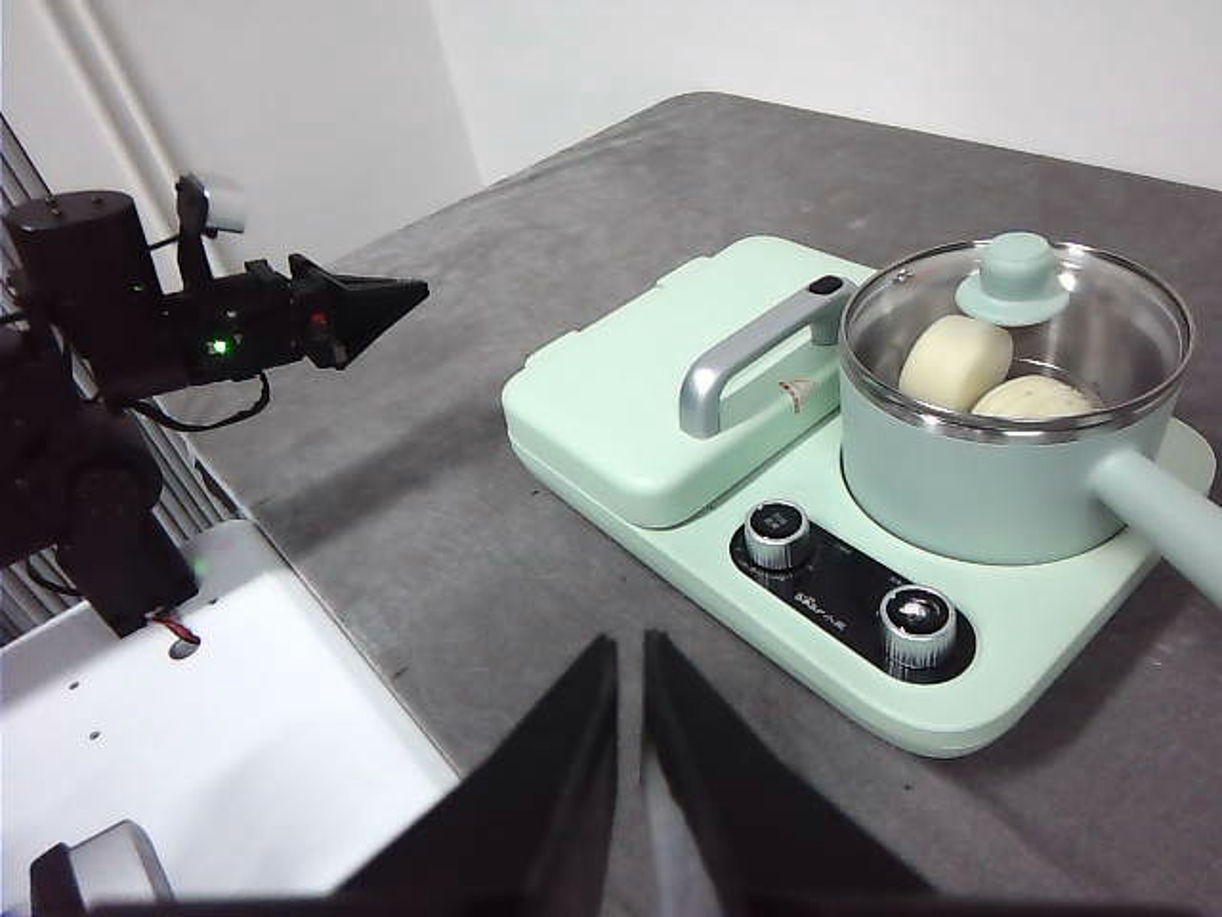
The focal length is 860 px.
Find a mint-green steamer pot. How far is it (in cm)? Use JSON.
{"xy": [978, 488], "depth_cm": 39.6}
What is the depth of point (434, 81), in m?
1.589
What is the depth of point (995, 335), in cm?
43.9
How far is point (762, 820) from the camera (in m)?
0.075
